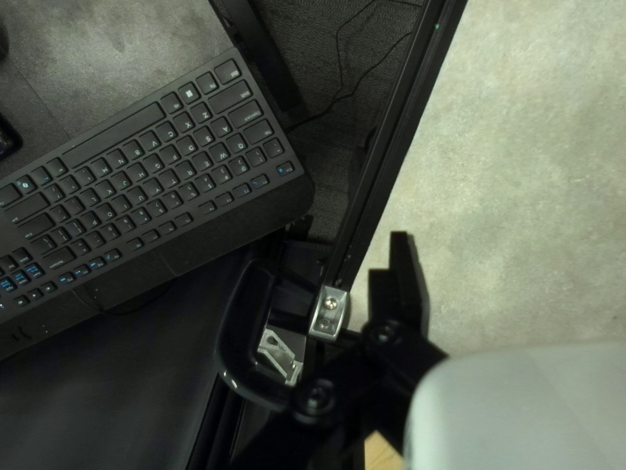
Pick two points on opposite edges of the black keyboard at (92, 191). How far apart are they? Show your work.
Actual span ≈ 12.6 cm
Endpoints: (66, 143), (130, 259)
Span in pixels = √((130 − 66)² + (259 − 143)²) = 132 px
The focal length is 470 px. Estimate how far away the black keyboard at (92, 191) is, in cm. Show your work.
Distance from the camera = focal length × actual span ÷ span in pixels = 470 × 12.6 ÷ 132 = 44.9 cm
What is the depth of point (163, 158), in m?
0.44
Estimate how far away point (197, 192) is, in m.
0.46
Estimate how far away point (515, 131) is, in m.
0.28
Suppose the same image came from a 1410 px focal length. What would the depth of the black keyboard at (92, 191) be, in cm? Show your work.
Distance from the camera = focal length × actual span ÷ span in pixels = 1410 × 12.6 ÷ 132 = 134.6 cm
